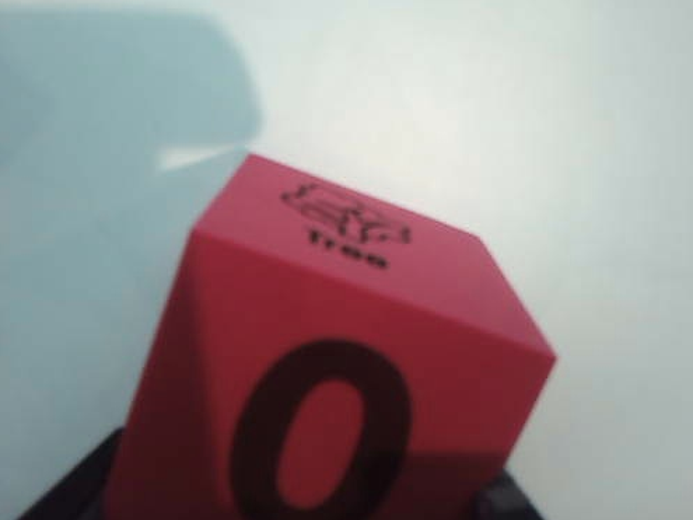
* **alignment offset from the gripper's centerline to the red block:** Right 1 centimetre, then up 2 centimetres
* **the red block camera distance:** 8 centimetres
